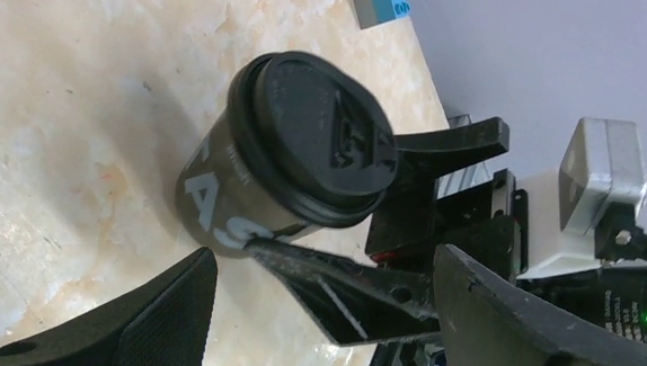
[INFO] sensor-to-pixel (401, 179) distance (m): 0.29
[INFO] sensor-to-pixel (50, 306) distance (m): 0.22
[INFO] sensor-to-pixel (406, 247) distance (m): 0.28
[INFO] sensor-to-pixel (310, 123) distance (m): 0.21
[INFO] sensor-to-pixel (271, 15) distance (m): 0.37
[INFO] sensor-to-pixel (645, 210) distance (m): 0.69
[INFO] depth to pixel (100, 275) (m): 0.24
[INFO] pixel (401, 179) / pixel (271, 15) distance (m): 0.17
